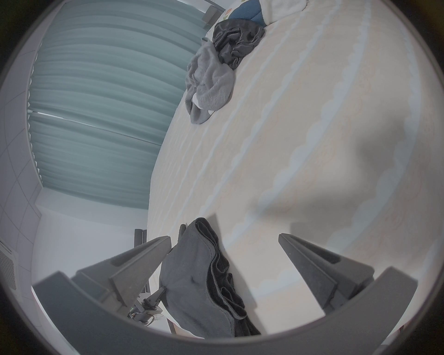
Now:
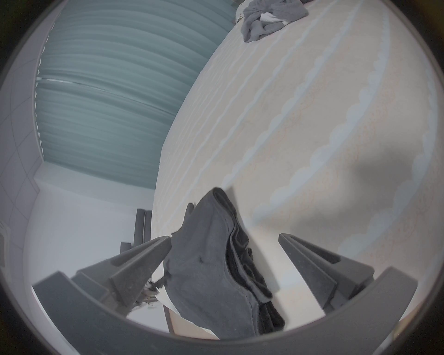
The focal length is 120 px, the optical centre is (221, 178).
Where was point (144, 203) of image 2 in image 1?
[141, 223]
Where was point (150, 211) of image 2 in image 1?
[146, 230]
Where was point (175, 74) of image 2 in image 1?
[157, 108]
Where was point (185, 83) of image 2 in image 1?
[166, 115]
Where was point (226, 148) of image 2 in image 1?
[173, 234]
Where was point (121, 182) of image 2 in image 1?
[118, 204]
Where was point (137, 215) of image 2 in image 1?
[135, 234]
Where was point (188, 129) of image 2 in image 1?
[162, 187]
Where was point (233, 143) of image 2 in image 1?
[175, 234]
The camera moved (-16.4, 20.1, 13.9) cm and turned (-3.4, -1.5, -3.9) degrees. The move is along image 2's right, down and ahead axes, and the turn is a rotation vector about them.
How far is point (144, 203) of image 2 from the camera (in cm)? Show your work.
In image 1: (141, 223)
Lens distortion: too large to triangulate
Depth by eye ~ 205.0 cm
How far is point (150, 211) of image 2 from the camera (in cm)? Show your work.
In image 1: (146, 230)
Lens distortion: too large to triangulate
Depth by eye ~ 204.1 cm
